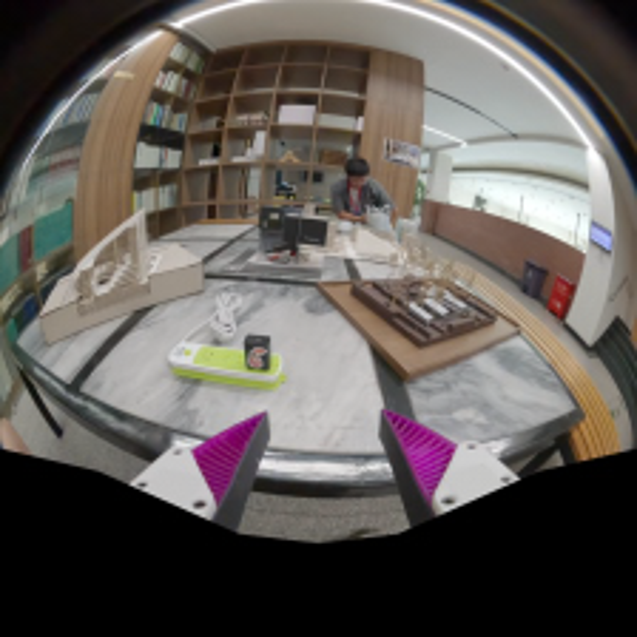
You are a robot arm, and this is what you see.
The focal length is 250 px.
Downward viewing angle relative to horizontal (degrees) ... 29
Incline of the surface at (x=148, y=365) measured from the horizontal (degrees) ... 0
